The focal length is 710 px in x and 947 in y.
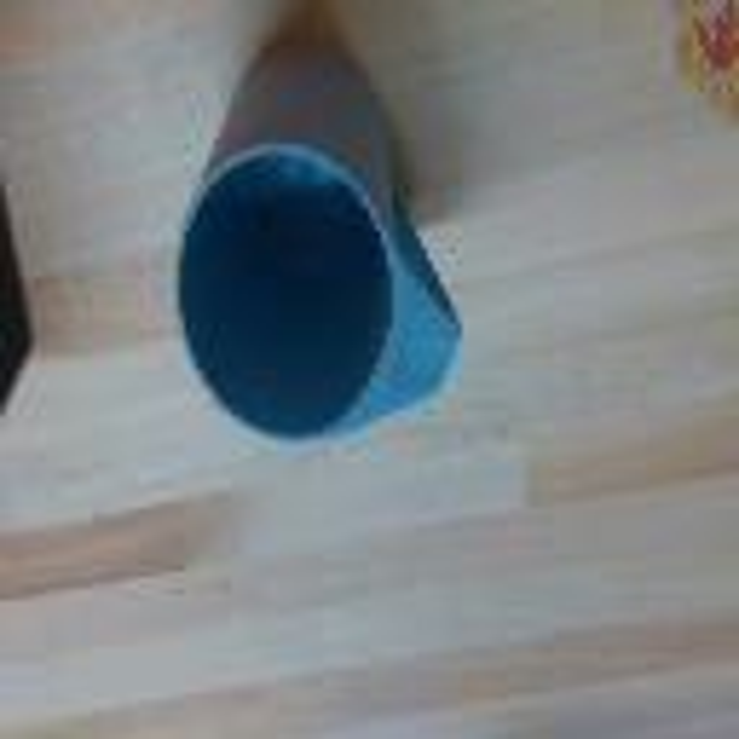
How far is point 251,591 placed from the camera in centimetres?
41.9

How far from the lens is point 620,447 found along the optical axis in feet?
1.266

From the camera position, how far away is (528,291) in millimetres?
354

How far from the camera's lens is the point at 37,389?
1.213ft

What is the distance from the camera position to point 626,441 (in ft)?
1.262

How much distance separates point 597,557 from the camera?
0.412m

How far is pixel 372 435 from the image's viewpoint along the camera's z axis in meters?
0.382

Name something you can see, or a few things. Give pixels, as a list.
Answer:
- blue mug (297,291)
- carton (713,43)

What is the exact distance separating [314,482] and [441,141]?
15.5 cm

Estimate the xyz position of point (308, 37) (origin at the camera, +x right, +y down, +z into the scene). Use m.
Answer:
(-0.027, -0.107, 0.309)

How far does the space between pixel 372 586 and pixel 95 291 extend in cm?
19.6

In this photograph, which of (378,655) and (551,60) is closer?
(551,60)

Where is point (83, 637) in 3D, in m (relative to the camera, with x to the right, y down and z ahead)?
(-0.171, 0.121, 0.429)

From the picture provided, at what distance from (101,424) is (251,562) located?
0.102 meters

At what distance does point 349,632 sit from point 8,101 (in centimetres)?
27.8

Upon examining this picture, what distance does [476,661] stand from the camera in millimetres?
439

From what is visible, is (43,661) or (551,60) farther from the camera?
(43,661)
